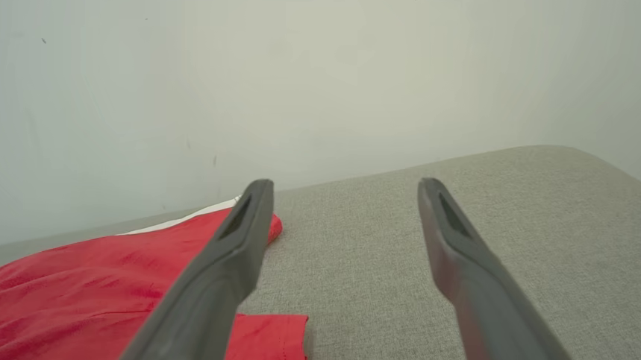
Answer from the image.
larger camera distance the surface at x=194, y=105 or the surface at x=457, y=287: The surface at x=194, y=105
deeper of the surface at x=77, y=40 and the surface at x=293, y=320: The surface at x=77, y=40
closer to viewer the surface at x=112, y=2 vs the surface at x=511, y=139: The surface at x=112, y=2
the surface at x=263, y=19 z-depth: 52.5 centimetres
